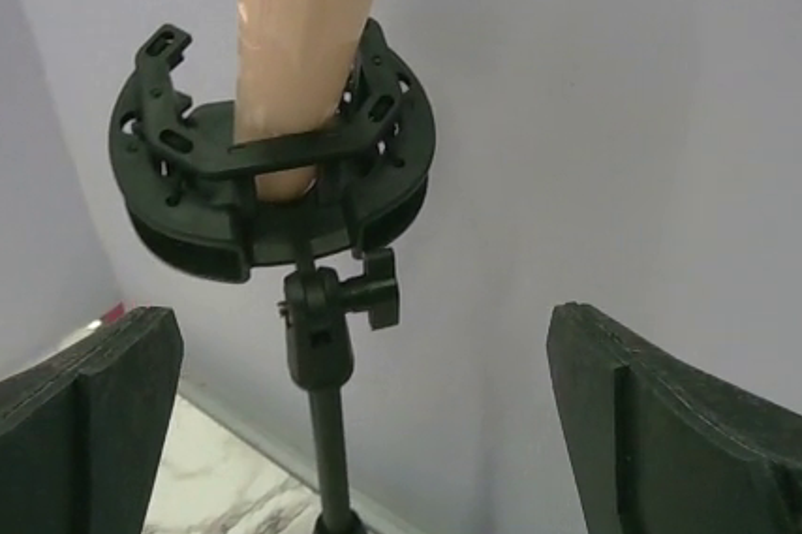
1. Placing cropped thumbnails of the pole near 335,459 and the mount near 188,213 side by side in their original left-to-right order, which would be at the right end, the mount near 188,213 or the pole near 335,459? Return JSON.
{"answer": "the pole"}
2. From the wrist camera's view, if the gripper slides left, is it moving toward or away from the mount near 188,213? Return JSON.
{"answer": "toward"}
